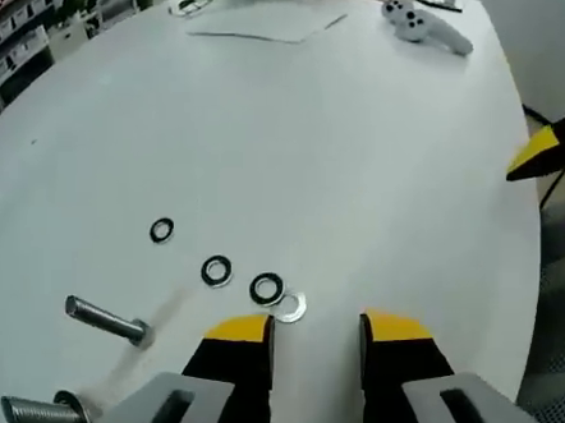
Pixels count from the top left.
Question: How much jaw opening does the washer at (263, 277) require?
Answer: Roughly 0.7 in.

